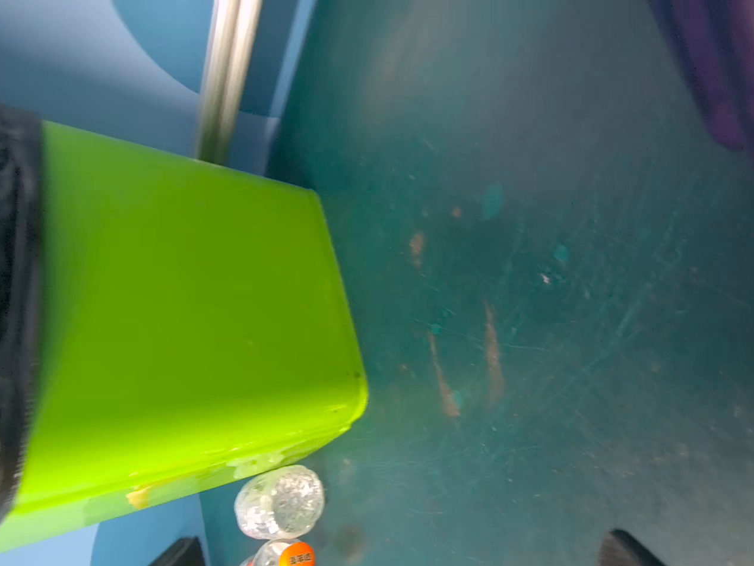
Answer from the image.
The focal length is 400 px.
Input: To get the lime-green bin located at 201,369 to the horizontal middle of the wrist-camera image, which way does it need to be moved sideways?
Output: right
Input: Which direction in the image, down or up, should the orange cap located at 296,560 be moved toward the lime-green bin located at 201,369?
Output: up
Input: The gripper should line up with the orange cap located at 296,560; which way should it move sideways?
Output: left
